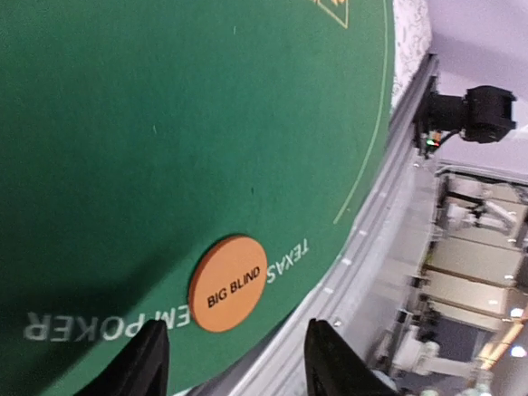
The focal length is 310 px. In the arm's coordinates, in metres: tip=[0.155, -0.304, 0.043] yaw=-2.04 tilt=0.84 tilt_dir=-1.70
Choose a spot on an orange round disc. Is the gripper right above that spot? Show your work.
Orange round disc: at (229, 281)
Where the gripper would land: (176, 296)
Error right in the image ≈ 0.027 m
Error up in the image ≈ -0.003 m
Image right, in the arm's axes = (cos(yaw), sin(yaw)) = (cos(-2.04), sin(-2.04)) = (-0.452, -0.892)
Image up, in the arm's axes = (-sin(yaw), cos(yaw)) = (0.892, -0.452)
Move = error right × image right + error up × image up = 0.027 × (-0.452, -0.892) + (-0.003) × (0.892, -0.452) = (-0.015, -0.023) m
New position = tip + move = (0.155, -0.304) + (-0.015, -0.023) = (0.140, -0.327) m
Distance to move = √((-0.015)² + (-0.023)²) = 0.027 m
Lined up (within 0.02 m)? 0.027 ≥ 0.02, so no
